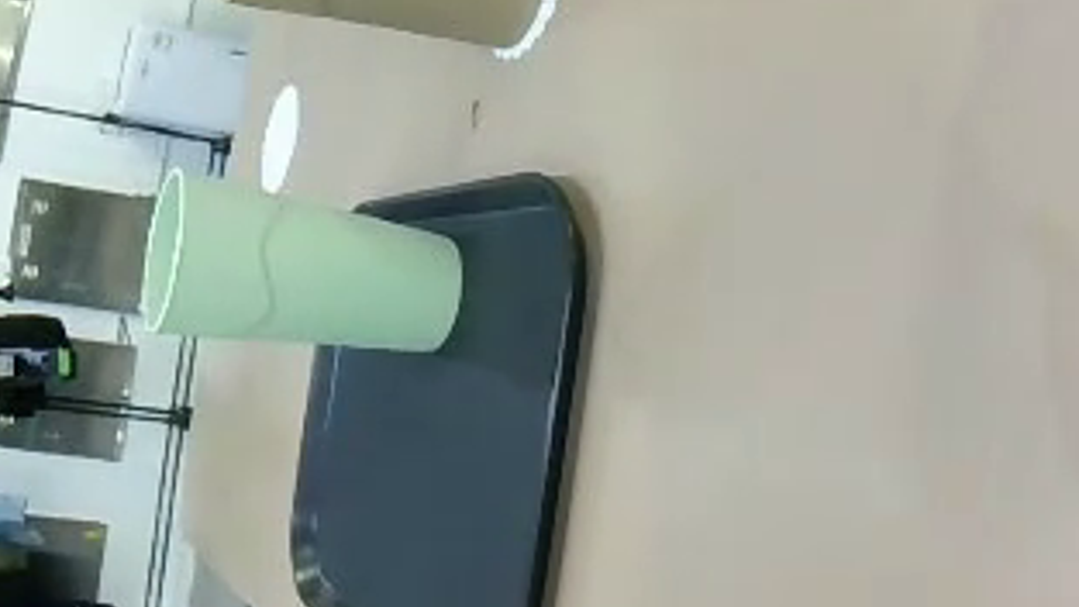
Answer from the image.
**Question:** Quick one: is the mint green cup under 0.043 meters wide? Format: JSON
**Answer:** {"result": false}

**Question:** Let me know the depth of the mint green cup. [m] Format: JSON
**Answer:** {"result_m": 0.609}

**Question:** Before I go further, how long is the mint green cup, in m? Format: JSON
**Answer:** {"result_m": 0.170}

